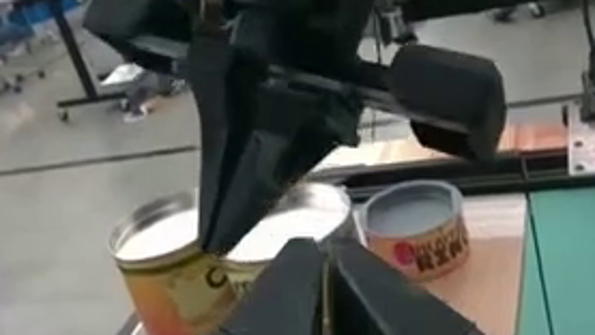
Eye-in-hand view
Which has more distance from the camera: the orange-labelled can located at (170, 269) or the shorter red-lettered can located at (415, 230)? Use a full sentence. Seen from the camera, of the shorter red-lettered can located at (415, 230) and the orange-labelled can located at (170, 269) the further one is the shorter red-lettered can.
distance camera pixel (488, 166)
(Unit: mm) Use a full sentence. Relative to the camera, pixel (488, 166) sits at a depth of 800 mm.
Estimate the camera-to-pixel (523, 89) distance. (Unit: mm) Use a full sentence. The range from the camera to pixel (523, 89) is 3146 mm.
